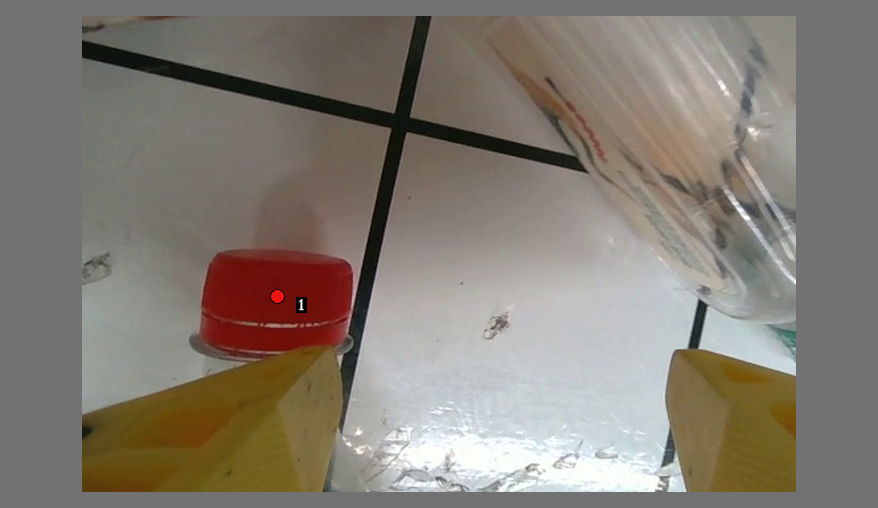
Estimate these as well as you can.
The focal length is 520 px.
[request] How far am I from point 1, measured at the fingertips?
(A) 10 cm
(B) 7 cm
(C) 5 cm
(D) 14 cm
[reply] (C) 5 cm
